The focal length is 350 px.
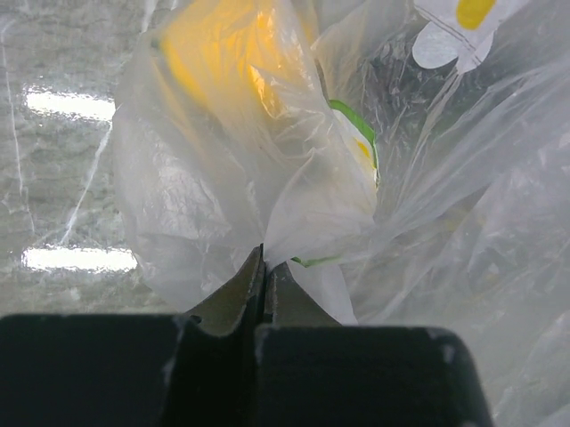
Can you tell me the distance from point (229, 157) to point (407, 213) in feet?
0.497

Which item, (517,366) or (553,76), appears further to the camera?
(517,366)

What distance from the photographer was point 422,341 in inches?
1.36

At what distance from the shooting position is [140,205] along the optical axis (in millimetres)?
230

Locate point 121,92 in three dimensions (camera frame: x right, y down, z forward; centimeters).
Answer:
(-10.2, -7.7, 21.7)

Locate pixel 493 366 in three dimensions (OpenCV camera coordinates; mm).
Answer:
(204, 147, 335)

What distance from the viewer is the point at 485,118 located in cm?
29.1

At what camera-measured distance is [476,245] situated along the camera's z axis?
315 millimetres

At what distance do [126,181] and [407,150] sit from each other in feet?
0.687

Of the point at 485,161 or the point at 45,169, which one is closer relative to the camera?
the point at 45,169

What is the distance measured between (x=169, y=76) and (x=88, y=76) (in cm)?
4.8

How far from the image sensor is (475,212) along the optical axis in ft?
1.024

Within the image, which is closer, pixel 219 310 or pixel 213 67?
pixel 219 310

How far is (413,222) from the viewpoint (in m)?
0.291

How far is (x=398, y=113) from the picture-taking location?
0.889 feet

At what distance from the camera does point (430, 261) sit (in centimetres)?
30.5

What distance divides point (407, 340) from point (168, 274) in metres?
0.226

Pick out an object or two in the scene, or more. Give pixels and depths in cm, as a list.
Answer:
- yellow fruit (214,44): 23.8 cm
